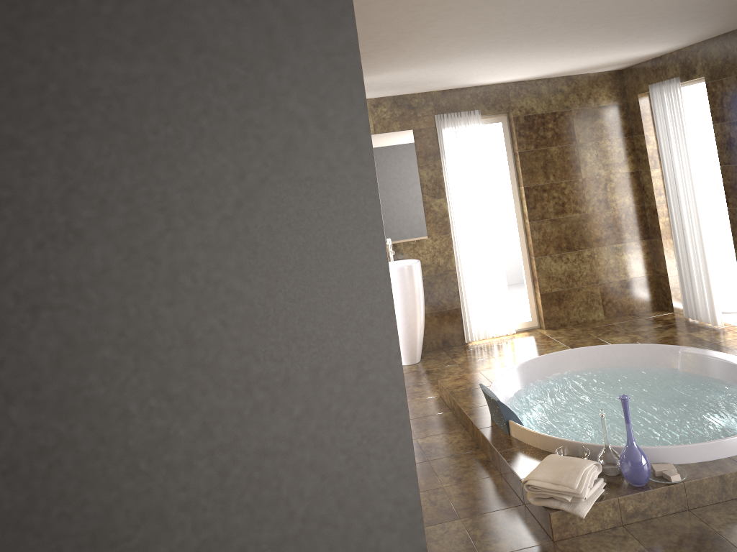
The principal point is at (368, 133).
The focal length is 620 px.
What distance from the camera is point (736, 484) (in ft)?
9.62

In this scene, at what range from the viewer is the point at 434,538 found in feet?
9.62

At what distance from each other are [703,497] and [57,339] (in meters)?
2.91

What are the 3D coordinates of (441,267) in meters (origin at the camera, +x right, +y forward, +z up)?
(0.71, 6.07, -1.31)

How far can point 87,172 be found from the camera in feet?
6.78

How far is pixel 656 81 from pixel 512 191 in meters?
1.73

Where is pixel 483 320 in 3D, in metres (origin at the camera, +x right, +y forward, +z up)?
(1.11, 6.02, -1.82)

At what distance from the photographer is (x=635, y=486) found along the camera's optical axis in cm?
292

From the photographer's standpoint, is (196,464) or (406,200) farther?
(406,200)

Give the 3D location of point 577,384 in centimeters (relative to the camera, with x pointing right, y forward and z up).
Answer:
(148, 440, -178)

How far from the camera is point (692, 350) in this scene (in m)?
4.41

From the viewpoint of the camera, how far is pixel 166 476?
2015 mm

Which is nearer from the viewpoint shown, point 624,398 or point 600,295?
point 624,398

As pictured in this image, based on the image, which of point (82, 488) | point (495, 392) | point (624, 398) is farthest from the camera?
point (495, 392)

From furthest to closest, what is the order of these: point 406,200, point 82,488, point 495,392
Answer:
point 406,200 > point 495,392 > point 82,488

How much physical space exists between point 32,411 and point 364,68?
298 cm

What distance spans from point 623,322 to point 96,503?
533 centimetres

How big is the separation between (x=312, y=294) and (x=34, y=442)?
979mm

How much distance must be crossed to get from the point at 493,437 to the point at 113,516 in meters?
2.34

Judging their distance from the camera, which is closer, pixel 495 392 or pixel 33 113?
pixel 33 113

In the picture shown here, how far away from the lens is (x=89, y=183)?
2062mm

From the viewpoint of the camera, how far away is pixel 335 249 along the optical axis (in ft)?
7.08

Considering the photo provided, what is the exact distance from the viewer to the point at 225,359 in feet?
6.80
